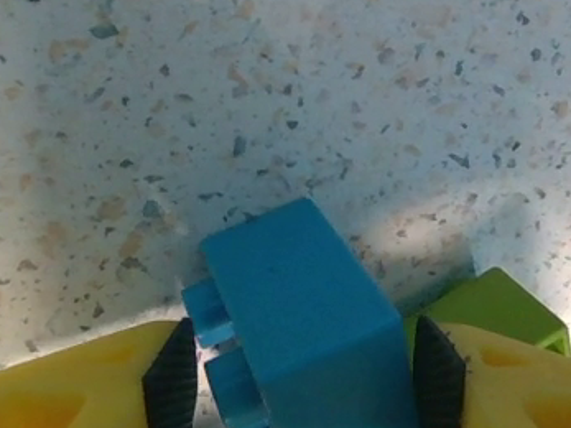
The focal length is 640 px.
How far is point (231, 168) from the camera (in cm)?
9.8
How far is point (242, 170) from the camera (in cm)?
9.9
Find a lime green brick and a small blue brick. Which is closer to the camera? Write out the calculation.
Lime green brick: at (499, 305), depth ~ 11.4 cm
Small blue brick: at (313, 359), depth ~ 7.8 cm
Comparison: 7.8 < 11.4
Closer: small blue brick
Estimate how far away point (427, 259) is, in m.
0.120
